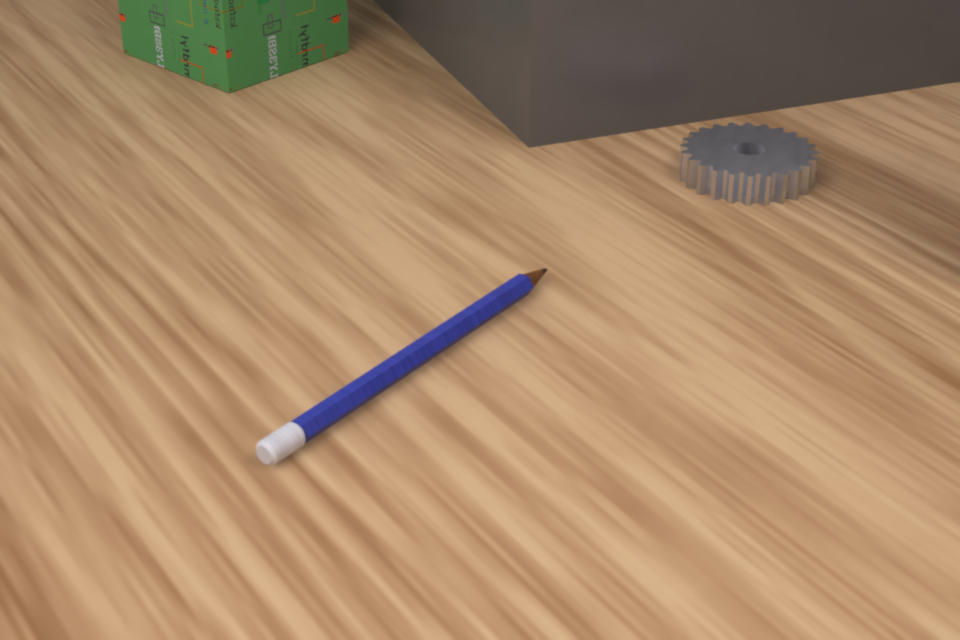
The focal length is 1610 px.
**Question:** Would you say the pencil near [393, 369] or the gear near [748, 164] is farther from the camera? Use a full sentence.
**Answer:** In terms of distance to the camera, between the pencil near [393, 369] and the gear near [748, 164] the larger belongs to the gear.

**Question:** Kindly provide the distance between point [163, 140] and point [443, 18]. Answer in centimeters. A rough figure will do. Use a full sentence.
**Answer:** Point [163, 140] and point [443, 18] sit about 14 cm from each other.

**Question:** How far does point [44, 76] lie from the point of view of this shot (centimeters)? A rough figure will do. Use a full sentence.
**Answer:** In this image, the depth of point [44, 76] is roughly 68 cm.

**Question:** Is the camera more than 50 cm away from point [696, 118]? (Y/N)
**Answer:** Y

